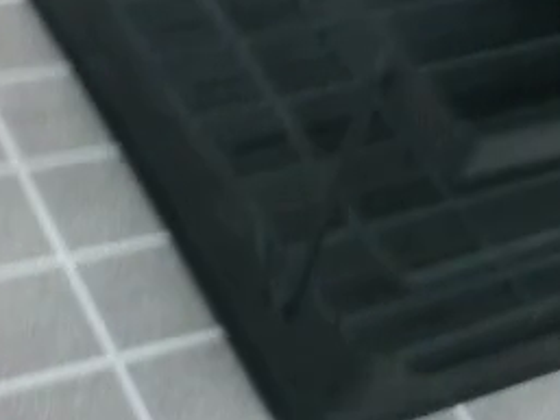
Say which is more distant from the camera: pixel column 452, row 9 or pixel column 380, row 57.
Pixel column 452, row 9

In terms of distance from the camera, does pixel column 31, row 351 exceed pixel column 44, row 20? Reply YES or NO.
NO

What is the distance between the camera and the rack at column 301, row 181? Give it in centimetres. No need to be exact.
Around 47 centimetres

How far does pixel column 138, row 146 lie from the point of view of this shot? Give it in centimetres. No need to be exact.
Around 46 centimetres

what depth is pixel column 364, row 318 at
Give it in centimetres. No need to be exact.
Around 42 centimetres

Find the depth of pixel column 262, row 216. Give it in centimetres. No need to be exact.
Around 44 centimetres

